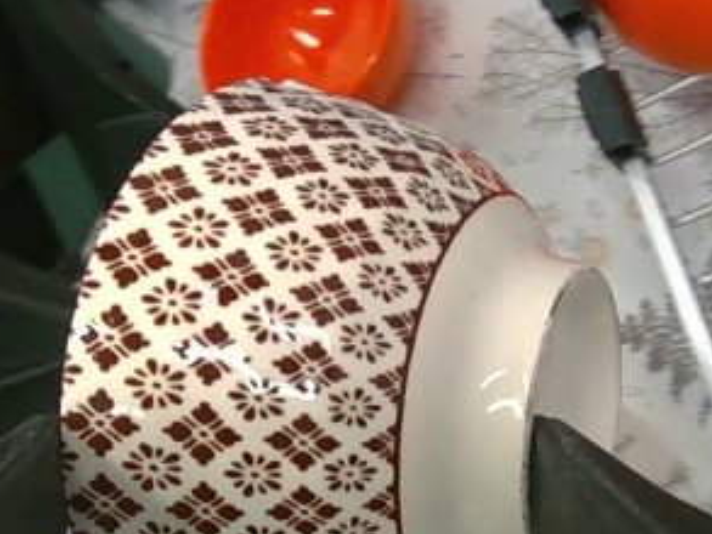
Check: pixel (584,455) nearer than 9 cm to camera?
No
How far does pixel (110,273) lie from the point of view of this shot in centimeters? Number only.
13.9
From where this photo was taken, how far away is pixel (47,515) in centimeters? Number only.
12.8
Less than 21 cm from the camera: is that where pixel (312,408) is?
Yes
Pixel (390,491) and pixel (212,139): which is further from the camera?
pixel (212,139)
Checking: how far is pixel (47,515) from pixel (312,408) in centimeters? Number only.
3.9
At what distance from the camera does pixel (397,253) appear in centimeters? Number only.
13.9
